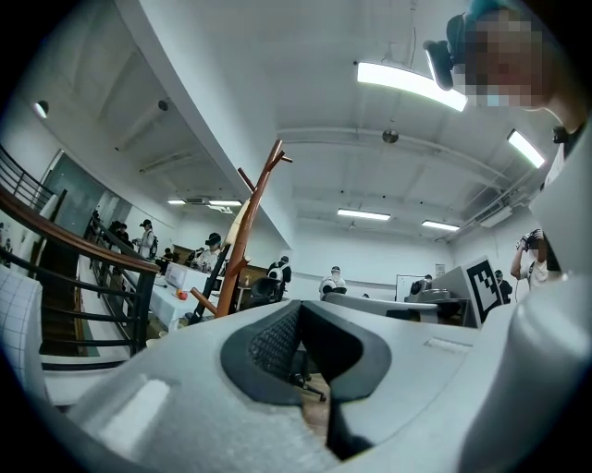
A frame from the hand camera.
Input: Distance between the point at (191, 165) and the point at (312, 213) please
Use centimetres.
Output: 371.7 centimetres
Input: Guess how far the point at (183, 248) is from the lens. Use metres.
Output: 4.881 metres
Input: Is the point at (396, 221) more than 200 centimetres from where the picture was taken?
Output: yes
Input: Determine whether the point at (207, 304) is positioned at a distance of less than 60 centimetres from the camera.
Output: yes
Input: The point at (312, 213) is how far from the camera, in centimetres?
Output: 420.2 centimetres
